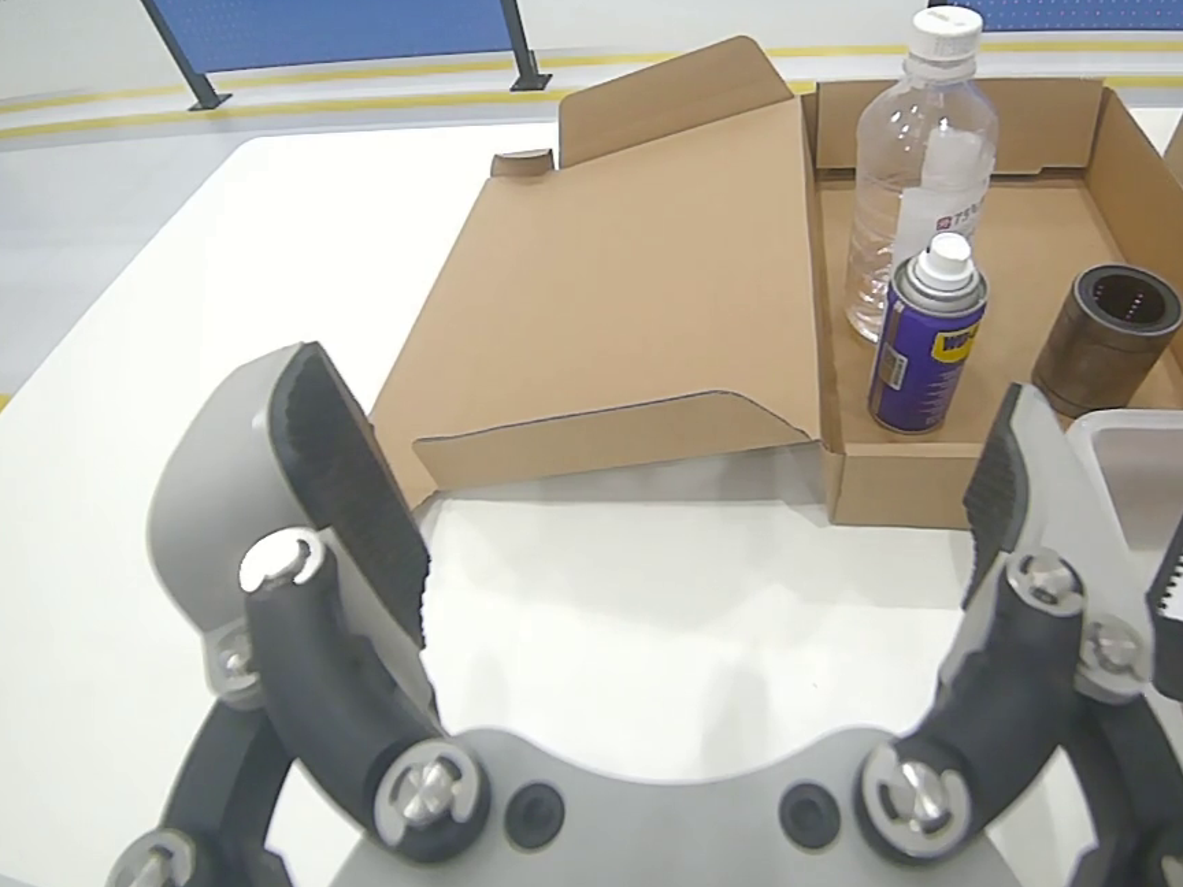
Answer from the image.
If motion from the blue spray can at 937,296's position to the dark cylinder at 1119,316's position continued one more equal step, would it end up to the right or left of the dark cylinder at 1119,316?

Right

Putting the blue spray can at 937,296 into the spot the dark cylinder at 1119,316 currently occupies means moving it which way in the image, left or right?

Right

